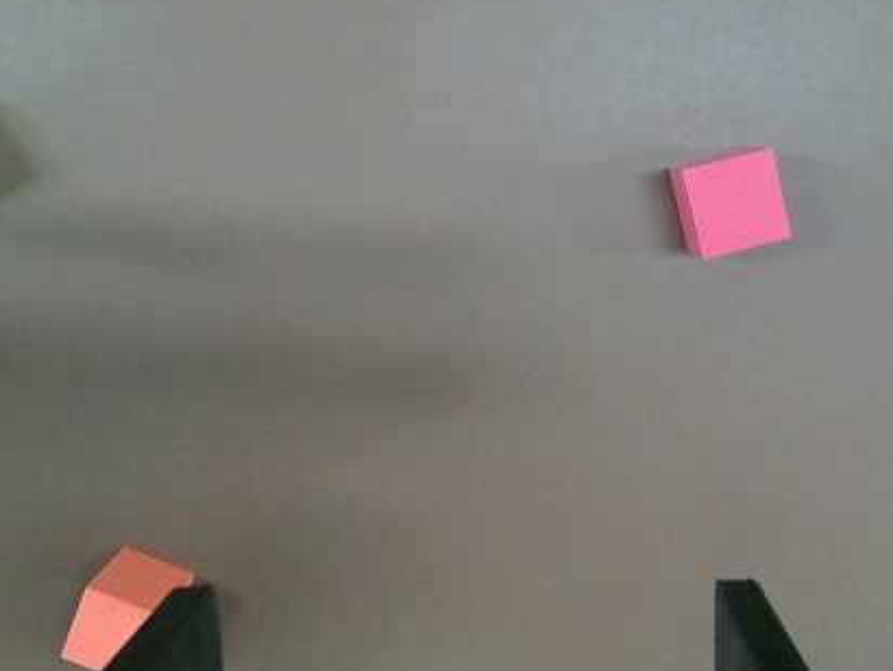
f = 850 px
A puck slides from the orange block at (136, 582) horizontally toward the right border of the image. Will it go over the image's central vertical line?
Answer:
Yes
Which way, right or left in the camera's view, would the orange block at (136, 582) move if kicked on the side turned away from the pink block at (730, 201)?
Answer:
Right
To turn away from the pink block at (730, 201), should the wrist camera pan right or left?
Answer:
Left
